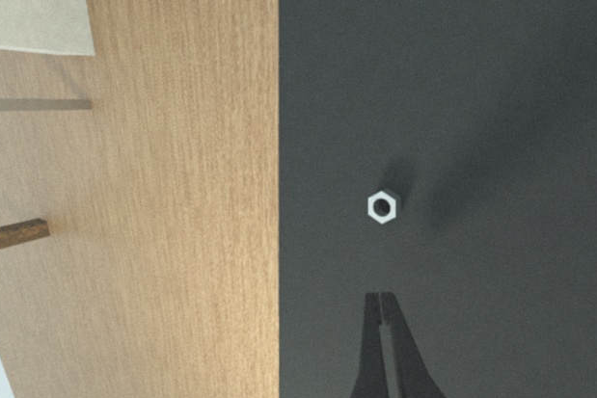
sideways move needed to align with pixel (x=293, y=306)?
1.8 in to the left.
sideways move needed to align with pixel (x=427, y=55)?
0.6 in to the right.
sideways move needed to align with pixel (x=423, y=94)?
0.6 in to the right.
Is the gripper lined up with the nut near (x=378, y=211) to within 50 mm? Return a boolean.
True
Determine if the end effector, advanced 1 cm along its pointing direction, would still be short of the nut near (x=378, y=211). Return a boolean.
True
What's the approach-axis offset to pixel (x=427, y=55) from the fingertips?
Approximately 1.3 in.
